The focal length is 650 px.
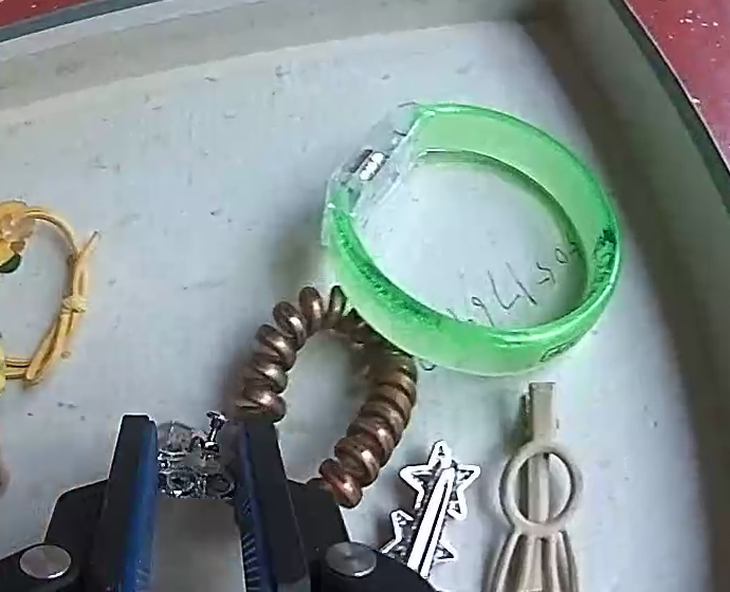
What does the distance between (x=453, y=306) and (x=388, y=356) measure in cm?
2.7

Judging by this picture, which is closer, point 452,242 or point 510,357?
point 510,357

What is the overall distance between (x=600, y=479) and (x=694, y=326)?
4.7 centimetres

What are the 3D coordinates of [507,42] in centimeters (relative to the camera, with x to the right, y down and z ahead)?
(5.2, -8.4, 20.8)

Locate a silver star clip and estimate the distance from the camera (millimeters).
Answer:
[432,504], 134 millimeters

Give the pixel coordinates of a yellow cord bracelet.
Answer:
(56,282)

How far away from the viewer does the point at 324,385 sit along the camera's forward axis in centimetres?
15.3

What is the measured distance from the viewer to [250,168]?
0.185 m

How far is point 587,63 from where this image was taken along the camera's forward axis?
197mm

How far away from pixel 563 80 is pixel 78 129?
0.162m

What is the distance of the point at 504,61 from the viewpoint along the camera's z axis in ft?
0.668

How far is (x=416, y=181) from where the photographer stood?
18.1 centimetres

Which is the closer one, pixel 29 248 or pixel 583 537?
pixel 583 537

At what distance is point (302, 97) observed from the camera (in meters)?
0.199

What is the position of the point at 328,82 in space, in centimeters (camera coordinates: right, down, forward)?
(-1.0, -6.8, 20.1)

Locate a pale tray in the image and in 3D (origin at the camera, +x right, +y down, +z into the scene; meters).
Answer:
(728, 187), at (0.091, -0.024, 0.141)

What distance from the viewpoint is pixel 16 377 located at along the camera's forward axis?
15.5 cm

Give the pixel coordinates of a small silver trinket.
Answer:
(194, 462)

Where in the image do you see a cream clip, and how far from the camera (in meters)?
(537, 525), 0.132 meters

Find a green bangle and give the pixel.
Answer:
[474, 240]

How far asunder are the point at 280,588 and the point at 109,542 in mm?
23

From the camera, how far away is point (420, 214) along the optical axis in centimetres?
17.6

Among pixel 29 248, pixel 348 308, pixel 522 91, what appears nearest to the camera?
pixel 348 308
